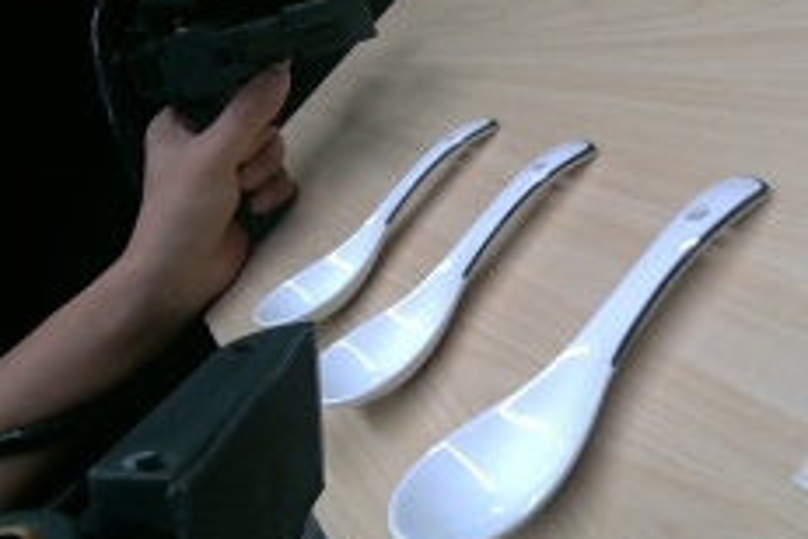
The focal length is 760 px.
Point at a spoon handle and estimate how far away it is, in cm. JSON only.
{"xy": [739, 194], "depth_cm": 20.7}
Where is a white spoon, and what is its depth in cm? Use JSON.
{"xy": [480, 481], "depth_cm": 19.3}
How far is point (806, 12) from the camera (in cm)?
24.8
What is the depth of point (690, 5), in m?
0.298
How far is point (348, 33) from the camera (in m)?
0.376
